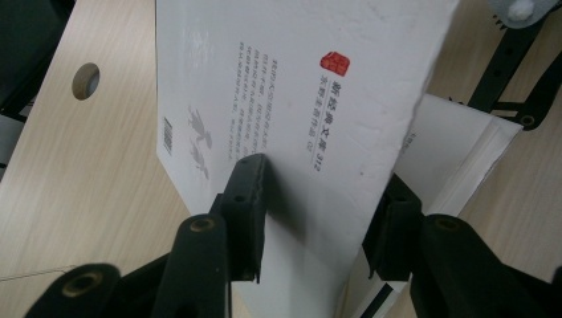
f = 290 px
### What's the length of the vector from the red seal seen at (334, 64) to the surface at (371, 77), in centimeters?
Approx. 1.2 centimeters

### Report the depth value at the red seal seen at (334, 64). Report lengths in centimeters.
Approx. 7.8 centimeters

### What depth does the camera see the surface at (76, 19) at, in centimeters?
Approx. 39.5 centimeters

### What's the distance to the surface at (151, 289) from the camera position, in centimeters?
Approx. 6.2 centimeters

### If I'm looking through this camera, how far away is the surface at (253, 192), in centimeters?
Approx. 8.2 centimeters

